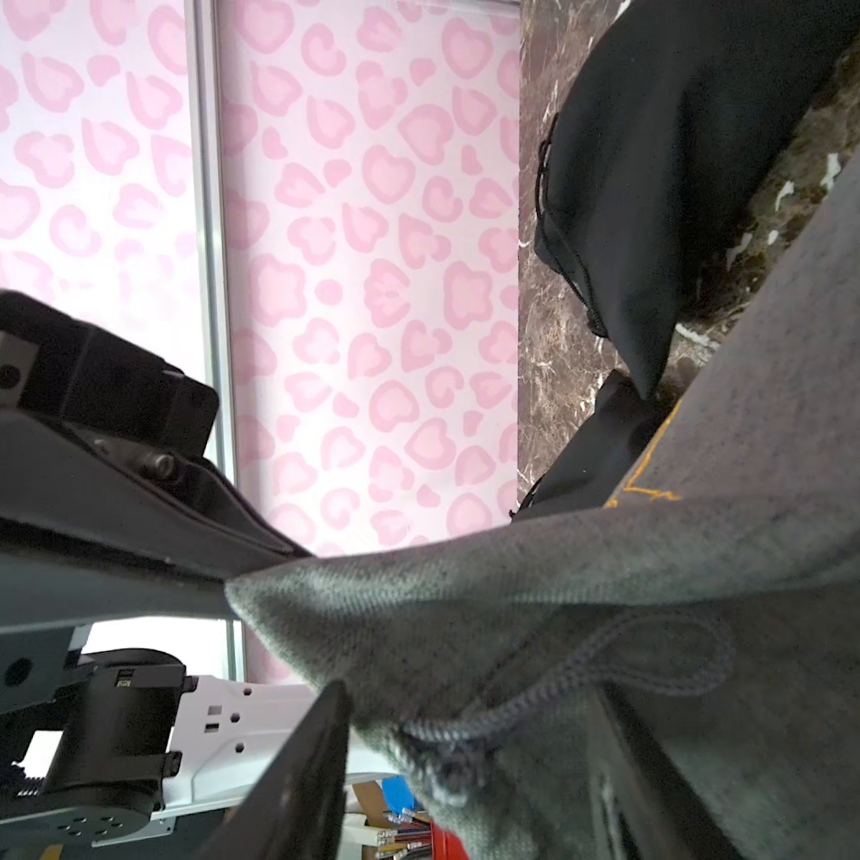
Were both items moved onto the same ray from the camera without changing their distances, which would be the occluder, the thin grey drawstring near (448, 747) or the black pouch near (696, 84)? Answer in JSON. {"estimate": "the thin grey drawstring"}
If the thin grey drawstring shifted slightly left in the frame, would the horizontal distance between the thin grey drawstring and the black pouch shrink? Answer in JSON. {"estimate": "no"}
Leave the rightmost of the two items and take the other. Which one gets taken, the thin grey drawstring or the black pouch? Answer in JSON. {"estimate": "the thin grey drawstring"}
Using a heat-style depth colormap where near is light and far is dark, would the black pouch or the thin grey drawstring be the darker patch? Answer the thin grey drawstring or the black pouch. Answer in JSON. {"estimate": "the black pouch"}
